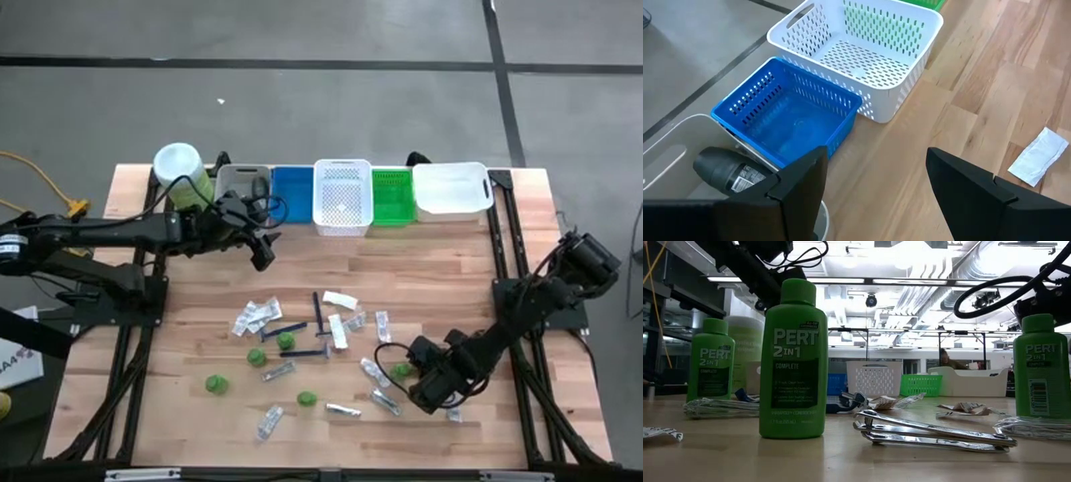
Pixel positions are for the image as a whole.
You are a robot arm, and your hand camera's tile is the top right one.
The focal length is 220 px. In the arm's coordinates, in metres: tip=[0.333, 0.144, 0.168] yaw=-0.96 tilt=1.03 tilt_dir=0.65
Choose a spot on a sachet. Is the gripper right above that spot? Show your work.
Sachet: at (1037, 155)
Where the gripper would land: (877, 230)
Gap right in the image: about 0.191 m
Gap up in the image: about 0.072 m
Image right, in the arm's axes = (cos(yaw), sin(yaw)) = (cos(-0.96), sin(-0.96)) = (0.574, -0.819)
Image up, in the arm's axes = (-sin(yaw), cos(yaw)) = (0.819, 0.574)
Move = gap right * image right + gap up * image up = 0.191 * (0.574, -0.819) + 0.072 * (0.819, 0.574) = (0.169, -0.115) m
Target = tip + move = (0.333, 0.144) + (0.169, -0.115) = (0.502, 0.029) m
Distance to move = sqrt(0.169^2 + (-0.115)^2) = 0.204 m
Lined up (within 0.02 m)? 0.204 >= 0.02, so no
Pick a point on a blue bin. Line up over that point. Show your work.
Blue bin: at (787, 117)
Where the gripper would land: (877, 230)
Gap right in the image: about -0.122 m
Gap up in the image: about 0.146 m
Image right, in the arm's axes = (cos(yaw), sin(yaw)) = (cos(-0.96), sin(-0.96)) = (0.574, -0.819)
Image up, in the arm's axes = (-sin(yaw), cos(yaw)) = (0.819, 0.574)
Move = gap right * image right + gap up * image up = -0.122 * (0.574, -0.819) + 0.146 * (0.819, 0.574) = (0.050, 0.184) m
Target = tip + move = (0.333, 0.144) + (0.050, 0.184) = (0.383, 0.328) m
Distance to move = sqrt(0.050^2 + 0.184^2) = 0.191 m
Lined up to begin with (within 0.02 m)? 0.191 >= 0.02, so no
